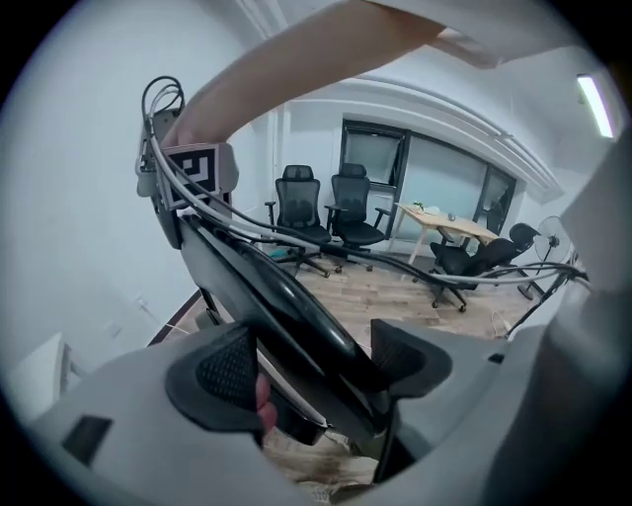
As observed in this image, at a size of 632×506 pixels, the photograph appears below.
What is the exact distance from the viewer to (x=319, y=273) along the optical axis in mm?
1646

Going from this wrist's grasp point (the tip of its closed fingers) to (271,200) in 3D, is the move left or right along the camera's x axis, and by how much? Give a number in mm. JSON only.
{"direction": "left", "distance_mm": 577}

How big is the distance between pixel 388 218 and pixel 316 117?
1.725m

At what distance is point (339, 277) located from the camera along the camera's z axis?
1.605 metres

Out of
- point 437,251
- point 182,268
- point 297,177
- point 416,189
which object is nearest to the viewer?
point 182,268

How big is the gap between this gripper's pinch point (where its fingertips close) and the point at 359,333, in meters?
1.150

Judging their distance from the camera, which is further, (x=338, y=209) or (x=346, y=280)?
(x=346, y=280)

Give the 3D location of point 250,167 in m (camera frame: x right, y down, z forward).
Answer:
(-0.839, -1.083, 1.699)

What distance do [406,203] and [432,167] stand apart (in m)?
0.706

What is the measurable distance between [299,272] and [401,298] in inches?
43.77

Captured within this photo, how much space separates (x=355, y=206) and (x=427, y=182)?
1.322 metres

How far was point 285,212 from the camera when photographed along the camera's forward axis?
1615mm

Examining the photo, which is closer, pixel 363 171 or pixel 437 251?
pixel 437 251

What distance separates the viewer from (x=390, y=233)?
2207mm

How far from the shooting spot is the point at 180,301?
0.931m

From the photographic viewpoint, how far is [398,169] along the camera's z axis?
6.041 ft

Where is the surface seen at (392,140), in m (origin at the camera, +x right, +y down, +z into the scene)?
(1.124, -1.597, 1.727)

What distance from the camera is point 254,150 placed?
1.698m

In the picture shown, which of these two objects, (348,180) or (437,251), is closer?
(437,251)

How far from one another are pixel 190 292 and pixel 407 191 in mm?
2915

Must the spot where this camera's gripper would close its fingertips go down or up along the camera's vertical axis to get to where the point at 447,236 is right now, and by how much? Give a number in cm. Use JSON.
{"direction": "up", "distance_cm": 18.3}

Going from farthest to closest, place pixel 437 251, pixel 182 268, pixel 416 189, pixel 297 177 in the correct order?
pixel 416 189 → pixel 297 177 → pixel 437 251 → pixel 182 268

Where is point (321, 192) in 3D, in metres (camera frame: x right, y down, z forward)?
(0.085, -0.784, 1.912)

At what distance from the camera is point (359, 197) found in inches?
67.31

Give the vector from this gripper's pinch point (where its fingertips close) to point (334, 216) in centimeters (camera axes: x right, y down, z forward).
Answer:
(18.8, -40.0, 138.0)

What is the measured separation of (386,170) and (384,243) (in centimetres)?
112.2

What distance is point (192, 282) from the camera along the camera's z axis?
1063 millimetres
